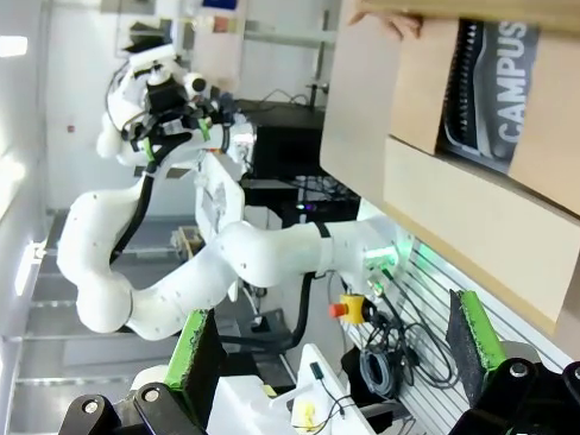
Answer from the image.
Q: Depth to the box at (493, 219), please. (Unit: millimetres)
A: Roughly 433 millimetres
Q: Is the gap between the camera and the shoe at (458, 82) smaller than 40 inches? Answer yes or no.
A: Yes
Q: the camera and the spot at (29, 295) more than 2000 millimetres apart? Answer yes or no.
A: Yes
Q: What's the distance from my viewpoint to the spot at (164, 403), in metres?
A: Roughly 0.100 metres
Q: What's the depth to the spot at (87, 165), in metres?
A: Roughly 5.253 metres
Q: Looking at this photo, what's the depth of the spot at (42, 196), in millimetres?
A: Roughly 4802 millimetres
